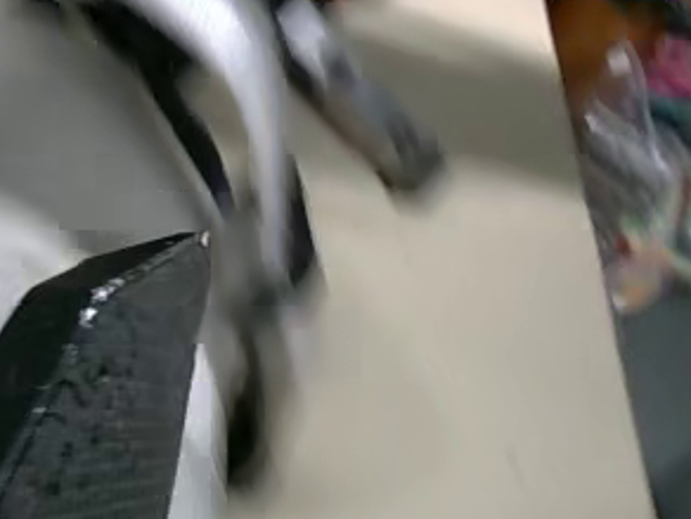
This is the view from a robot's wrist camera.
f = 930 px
Between the surface at x=119, y=50 and the surface at x=57, y=299, the lens is nearest to the surface at x=57, y=299.
Depth-wise, of the surface at x=500, y=122 and the surface at x=289, y=475, the nearer is the surface at x=289, y=475.
Depth comparison of the surface at x=53, y=475 and the surface at x=351, y=494: the farther is the surface at x=351, y=494.
Seen from the camera, the surface at x=498, y=456 lies at a depth of 201 millimetres.
